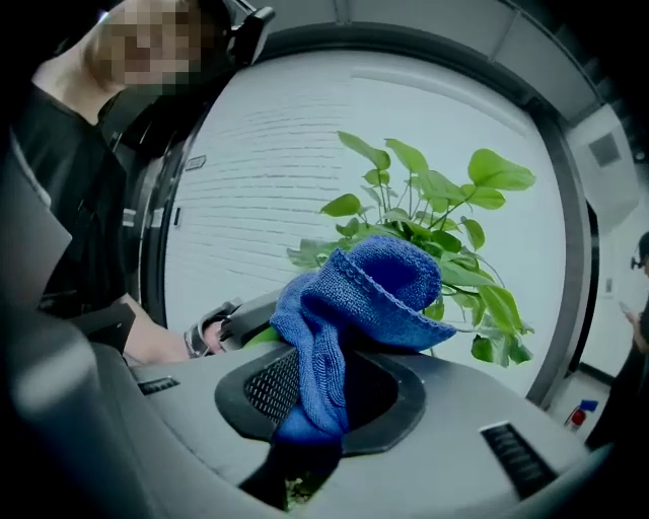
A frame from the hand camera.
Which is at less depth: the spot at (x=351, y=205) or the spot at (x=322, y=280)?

spot at (x=322, y=280)

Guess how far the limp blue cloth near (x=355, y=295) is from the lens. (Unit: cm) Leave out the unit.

7.9

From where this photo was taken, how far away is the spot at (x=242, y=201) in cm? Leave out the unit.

87.0

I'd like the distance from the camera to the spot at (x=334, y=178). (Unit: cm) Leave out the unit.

78.0

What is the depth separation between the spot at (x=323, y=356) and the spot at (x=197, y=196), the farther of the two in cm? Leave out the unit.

86.6

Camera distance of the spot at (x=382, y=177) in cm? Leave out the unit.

39.2

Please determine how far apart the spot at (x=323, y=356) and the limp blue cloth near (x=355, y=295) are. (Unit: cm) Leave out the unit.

4.1

